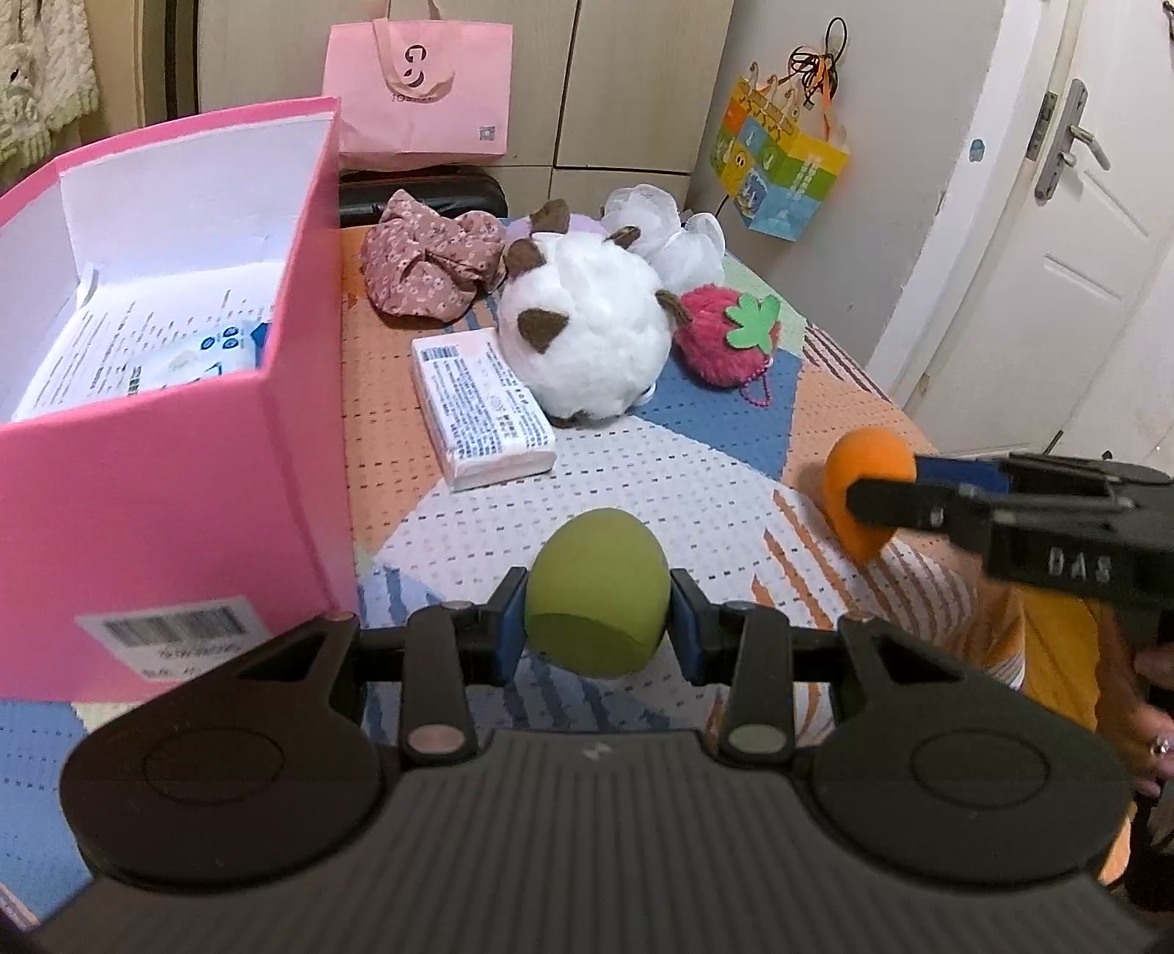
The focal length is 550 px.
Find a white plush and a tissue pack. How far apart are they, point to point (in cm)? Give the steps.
White plush: at (579, 330), depth ≈ 20.6 cm
Tissue pack: at (481, 404), depth ≈ 20.5 cm
Difference across the image ≈ 4.7 cm
Depth difference = 20.6 − 20.5 = 0.1 cm
Distance = √(difference across the image² + depth difference²) = √(4.7² + 0.1²) = 4.7 cm
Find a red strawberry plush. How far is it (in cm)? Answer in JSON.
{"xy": [723, 335], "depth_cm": 25.5}
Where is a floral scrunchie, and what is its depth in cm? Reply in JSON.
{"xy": [430, 257], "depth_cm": 27.7}
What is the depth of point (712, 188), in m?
1.104
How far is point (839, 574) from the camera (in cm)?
20.1
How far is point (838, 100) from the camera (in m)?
0.699
